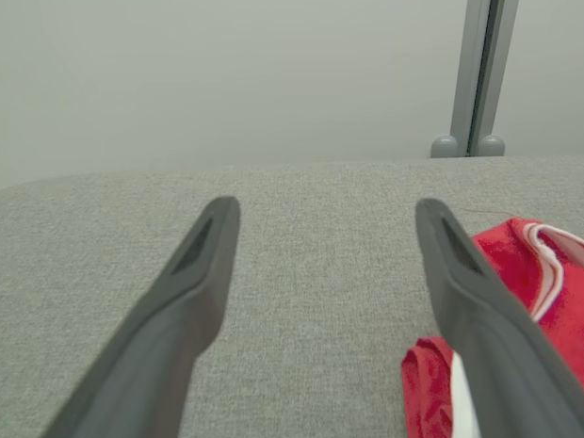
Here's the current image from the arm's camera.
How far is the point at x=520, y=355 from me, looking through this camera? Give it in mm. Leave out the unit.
65
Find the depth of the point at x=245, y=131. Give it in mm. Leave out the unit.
711
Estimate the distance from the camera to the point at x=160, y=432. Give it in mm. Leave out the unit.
69
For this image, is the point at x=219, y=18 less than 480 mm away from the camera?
No.
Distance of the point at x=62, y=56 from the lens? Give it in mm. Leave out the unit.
674
